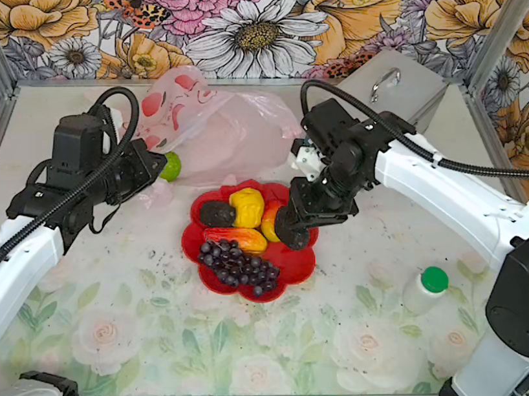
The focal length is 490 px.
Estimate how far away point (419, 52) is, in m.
1.23
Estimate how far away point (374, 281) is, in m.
0.91
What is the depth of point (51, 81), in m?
1.29
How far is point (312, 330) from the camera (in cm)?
85.1
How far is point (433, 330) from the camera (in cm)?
85.3
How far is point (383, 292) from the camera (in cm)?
89.8
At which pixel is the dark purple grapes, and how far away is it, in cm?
(232, 265), 87.6 cm
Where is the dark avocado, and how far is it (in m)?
(216, 214), 0.909 m
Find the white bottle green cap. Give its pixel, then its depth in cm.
(426, 289), 80.4 cm
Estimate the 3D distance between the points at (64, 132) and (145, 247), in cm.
42.0
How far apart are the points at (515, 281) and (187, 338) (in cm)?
55.3
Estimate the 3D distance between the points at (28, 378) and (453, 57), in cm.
115.2
